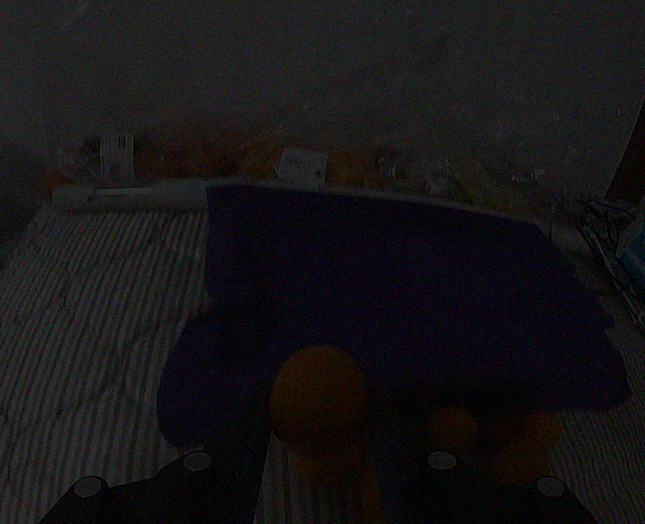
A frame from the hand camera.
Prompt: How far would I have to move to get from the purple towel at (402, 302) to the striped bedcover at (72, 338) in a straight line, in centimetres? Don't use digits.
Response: twenty-seven centimetres

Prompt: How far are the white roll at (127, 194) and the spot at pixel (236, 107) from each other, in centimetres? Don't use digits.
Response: sixteen centimetres

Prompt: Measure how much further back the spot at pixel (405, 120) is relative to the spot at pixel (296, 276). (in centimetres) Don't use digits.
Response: twelve centimetres

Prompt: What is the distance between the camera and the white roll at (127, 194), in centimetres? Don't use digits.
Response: thirty-four centimetres

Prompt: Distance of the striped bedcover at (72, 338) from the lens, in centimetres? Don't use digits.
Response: twenty-three centimetres

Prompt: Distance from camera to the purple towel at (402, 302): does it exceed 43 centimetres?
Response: no

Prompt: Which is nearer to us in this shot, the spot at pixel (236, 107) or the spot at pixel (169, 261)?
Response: the spot at pixel (169, 261)

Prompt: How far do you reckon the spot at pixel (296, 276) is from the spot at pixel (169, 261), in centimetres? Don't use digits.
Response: twelve centimetres

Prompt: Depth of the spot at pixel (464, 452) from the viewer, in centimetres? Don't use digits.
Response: nineteen centimetres

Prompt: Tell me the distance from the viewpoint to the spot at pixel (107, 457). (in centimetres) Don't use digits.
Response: seventeen centimetres

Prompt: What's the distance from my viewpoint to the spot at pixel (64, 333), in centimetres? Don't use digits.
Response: twenty-three centimetres

